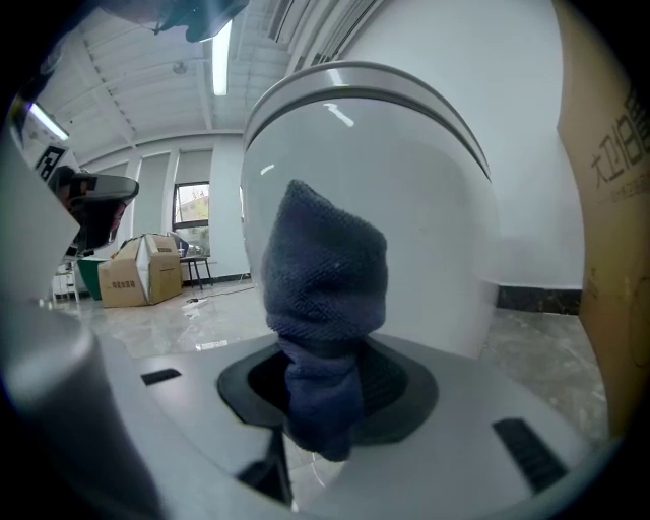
Q1. What depth does the camera see the spot at (x=218, y=282) at?
A1. 206 cm.

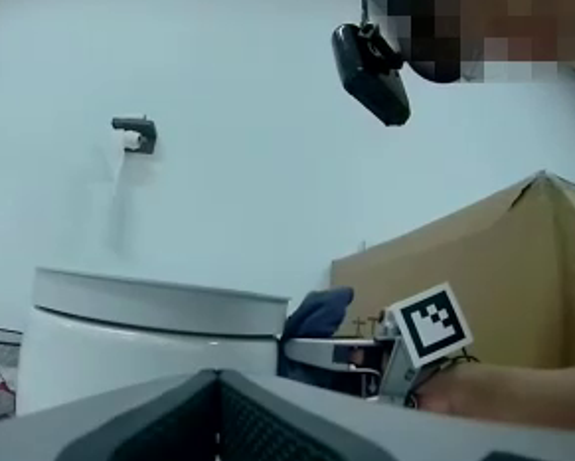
Q2. What depth does the camera see the spot at (x=141, y=226) at?
A2. 97 cm.

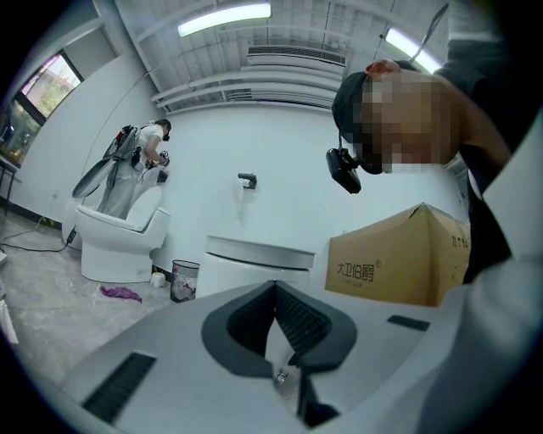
Q3. What depth does the camera see the spot at (x=289, y=131) at?
A3. 137 cm.

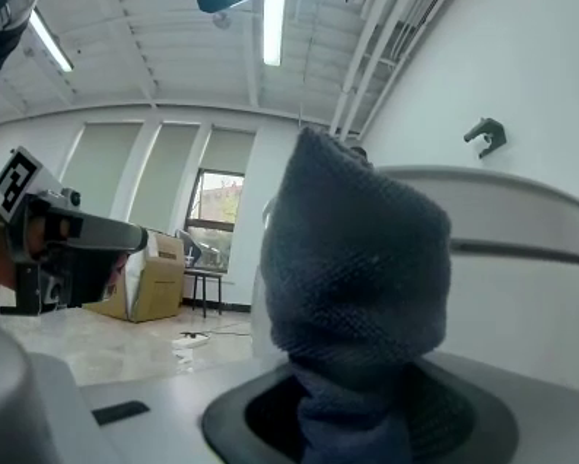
Q4. What depth does the camera see the spot at (x=203, y=156) at?
A4. 323 cm.

